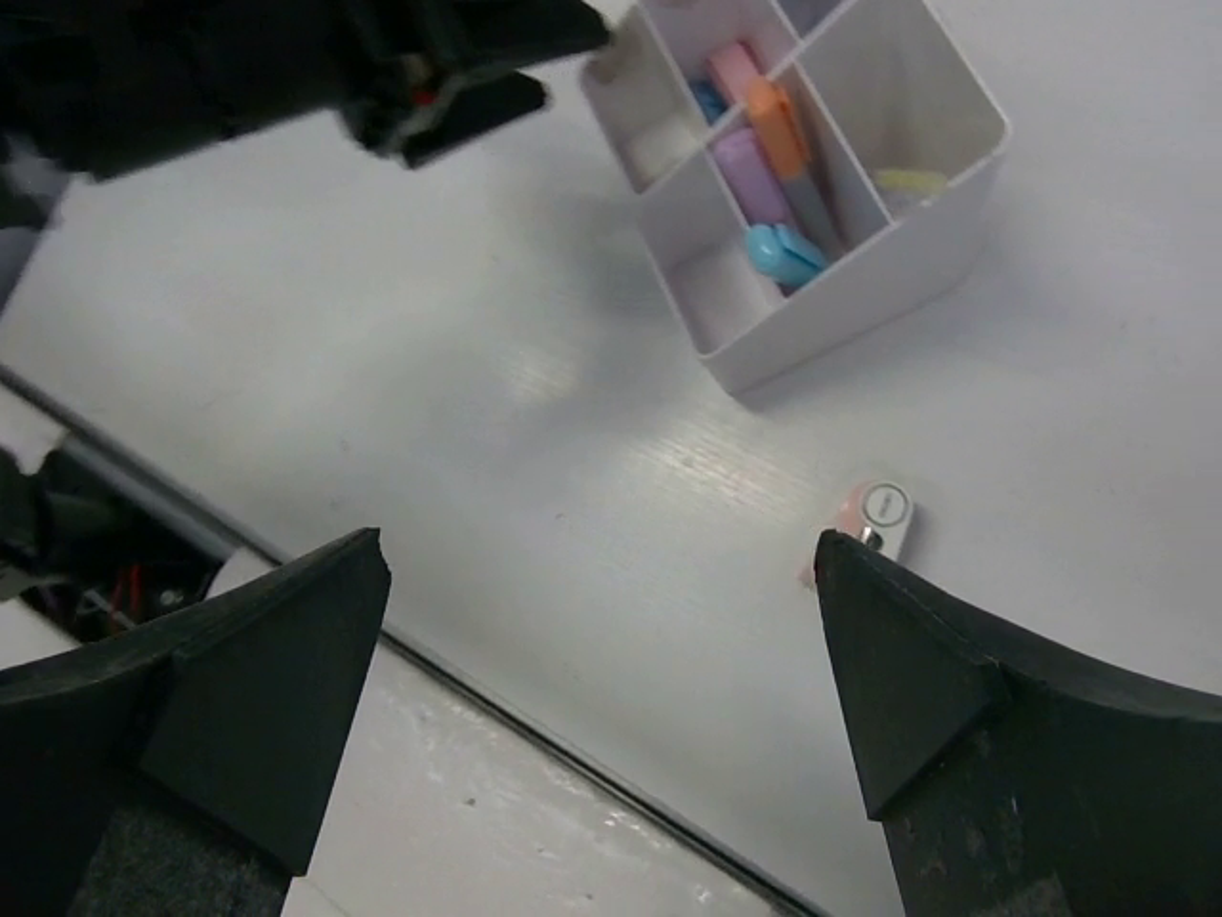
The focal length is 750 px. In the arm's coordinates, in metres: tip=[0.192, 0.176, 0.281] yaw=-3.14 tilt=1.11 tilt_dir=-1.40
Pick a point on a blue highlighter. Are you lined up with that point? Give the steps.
Blue highlighter: at (783, 256)
Spot straight below the gripper: (786, 591)
Gap right in the picture ≈ 0.020 m
Gap up in the picture ≈ 0.133 m
Picture right, in the arm's axes = (cos(yaw), sin(yaw)) = (cos(-3.14), sin(-3.14)) = (-1.000, -0.002)
Picture up, in the arm's axes = (-sin(yaw), cos(yaw)) = (0.002, -1.000)
Move = gap right × picture right + gap up × picture up = 0.020 × (-1.000, -0.002) + 0.133 × (0.002, -1.000) = (-0.020, -0.133) m
New position = tip + move = (0.192, 0.176) + (-0.020, -0.133) = (0.172, 0.043) m
Distance to move = √((-0.020)² + (-0.133)²) = 0.134 m
Lined up (within 0.02 m)? 0.134 ≥ 0.02, so no
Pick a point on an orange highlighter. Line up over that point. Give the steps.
Orange highlighter: at (770, 109)
Spot straight below the gripper: (786, 591)
Gap right in the picture ≈ 0.018 m, after correcting for the viewing angle (in raw pixels, the point is left of the landing spot)
Gap up in the picture ≈ 0.199 m
Picture right, in the arm's axes = (cos(yaw), sin(yaw)) = (cos(-3.14), sin(-3.14)) = (-1.000, -0.002)
Picture up, in the arm's axes = (-sin(yaw), cos(yaw)) = (0.002, -1.000)
Move = gap right × picture right + gap up × picture up = 0.018 × (-1.000, -0.002) + 0.199 × (0.002, -1.000) = (-0.018, -0.199) m
New position = tip + move = (0.192, 0.176) + (-0.018, -0.199) = (0.174, -0.023) m
Distance to move = √((-0.018)² + (-0.199)²) = 0.200 m
Lined up before moving (within 0.02 m)? 0.200 ≥ 0.02, so no
